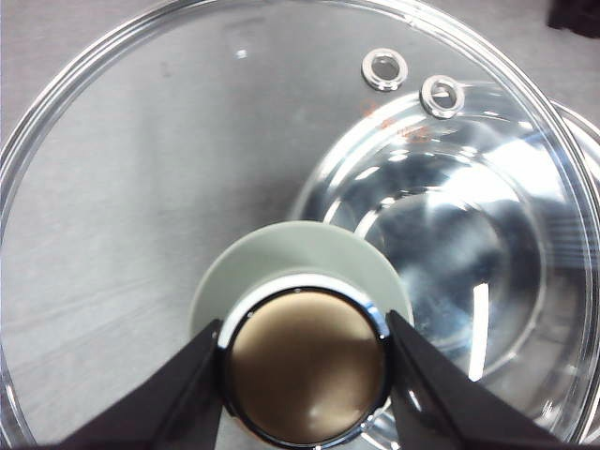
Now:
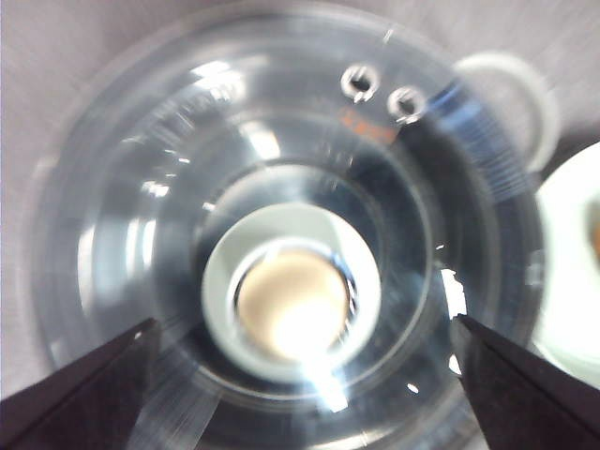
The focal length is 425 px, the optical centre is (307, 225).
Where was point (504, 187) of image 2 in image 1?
out of view
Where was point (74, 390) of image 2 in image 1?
on the gripper
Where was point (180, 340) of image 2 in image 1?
hidden
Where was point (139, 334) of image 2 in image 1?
on the gripper
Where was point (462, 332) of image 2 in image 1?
on the gripper
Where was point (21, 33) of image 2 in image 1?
[255, 32]
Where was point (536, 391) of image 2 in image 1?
on the gripper
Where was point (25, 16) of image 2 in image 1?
[263, 21]
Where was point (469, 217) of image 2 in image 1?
out of view
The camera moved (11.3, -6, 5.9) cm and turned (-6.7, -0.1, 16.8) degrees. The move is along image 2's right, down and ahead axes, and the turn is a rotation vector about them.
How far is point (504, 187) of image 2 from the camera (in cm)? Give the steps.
Same point in image 1: out of view, so can't triangulate
Depth by eye ≈ 20.9 cm
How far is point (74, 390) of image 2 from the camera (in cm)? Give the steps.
Same point in image 1: it moves with the camera, so can't triangulate
Depth by eye ≈ 8.5 cm
